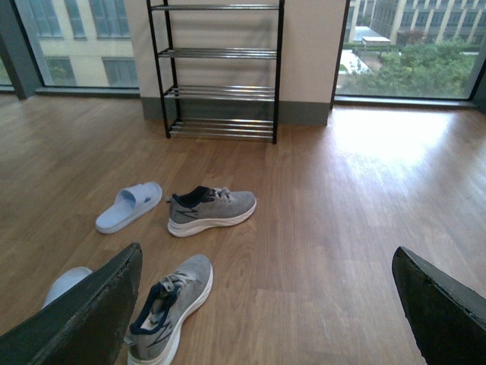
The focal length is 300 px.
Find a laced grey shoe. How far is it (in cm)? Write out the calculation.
Location: (198, 211)
Edges: (169, 217), (255, 196)
Span in pixels = √((255 − 169)² + (217 − 196)²) = 89 px
Physical span ≈ 26.1 cm
Depth = focal length × physical span ÷ span in pixels = 300 × 26.1 ÷ 89 = 88.0 cm
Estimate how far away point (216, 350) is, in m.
0.577
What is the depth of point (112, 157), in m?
1.246
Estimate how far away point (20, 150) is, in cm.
130.1
